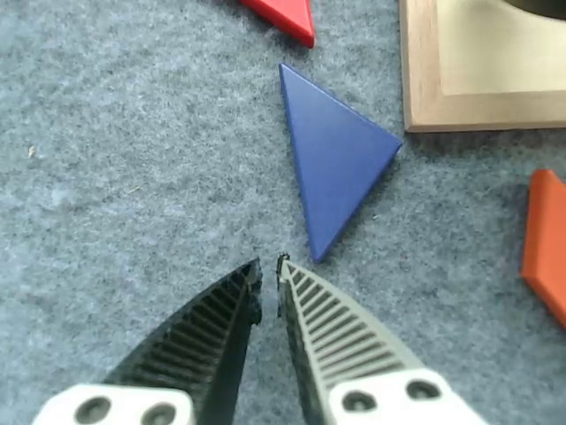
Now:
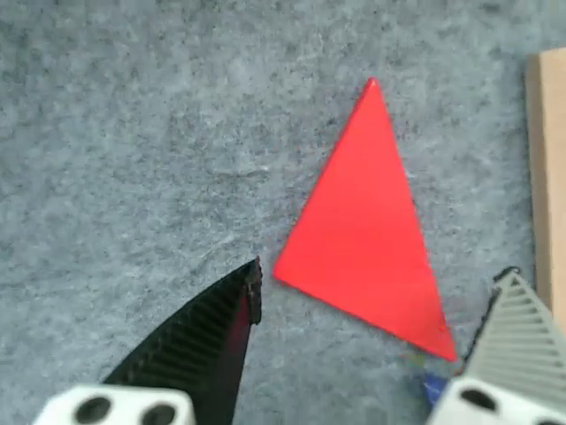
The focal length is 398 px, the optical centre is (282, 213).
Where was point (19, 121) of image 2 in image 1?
out of view
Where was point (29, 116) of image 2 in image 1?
out of view
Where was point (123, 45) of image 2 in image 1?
out of view
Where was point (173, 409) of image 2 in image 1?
on the gripper
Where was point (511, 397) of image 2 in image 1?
on the gripper
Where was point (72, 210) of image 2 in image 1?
out of view
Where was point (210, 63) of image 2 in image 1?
out of view
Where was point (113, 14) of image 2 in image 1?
out of view
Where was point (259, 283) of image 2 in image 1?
on the gripper
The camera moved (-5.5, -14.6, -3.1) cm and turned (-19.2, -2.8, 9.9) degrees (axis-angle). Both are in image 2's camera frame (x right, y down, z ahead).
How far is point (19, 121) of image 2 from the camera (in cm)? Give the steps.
In image 1: out of view, so can't triangulate
Estimated depth: about 13.1 cm
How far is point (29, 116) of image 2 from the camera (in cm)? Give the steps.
In image 1: out of view, so can't triangulate
Estimated depth: about 13.0 cm
